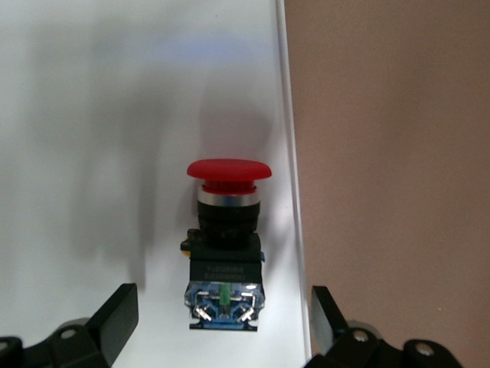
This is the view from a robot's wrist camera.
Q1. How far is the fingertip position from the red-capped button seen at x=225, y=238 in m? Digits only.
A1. 0.039

